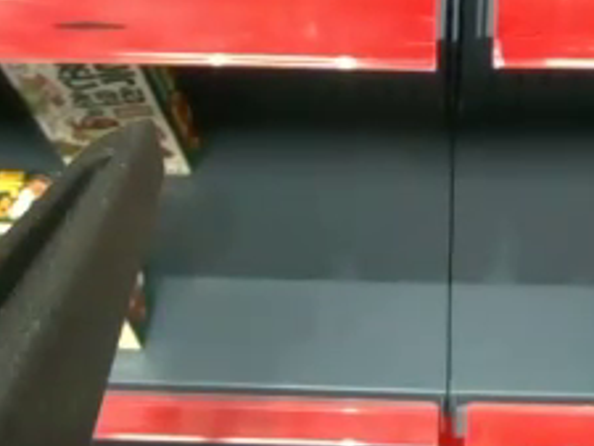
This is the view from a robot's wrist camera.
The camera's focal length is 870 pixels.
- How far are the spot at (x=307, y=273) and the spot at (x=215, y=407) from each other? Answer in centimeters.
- 11.6cm
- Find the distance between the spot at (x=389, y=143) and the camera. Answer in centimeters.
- 71.2cm
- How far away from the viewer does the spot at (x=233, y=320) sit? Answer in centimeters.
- 64.2cm
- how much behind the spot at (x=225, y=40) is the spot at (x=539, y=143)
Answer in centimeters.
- 35.0cm
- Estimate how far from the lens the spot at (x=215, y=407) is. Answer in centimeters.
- 62.1cm
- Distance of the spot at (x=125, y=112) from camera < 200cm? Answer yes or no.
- yes
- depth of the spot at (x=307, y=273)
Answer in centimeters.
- 65.6cm
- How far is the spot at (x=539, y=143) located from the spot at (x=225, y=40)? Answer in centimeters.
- 41.8cm
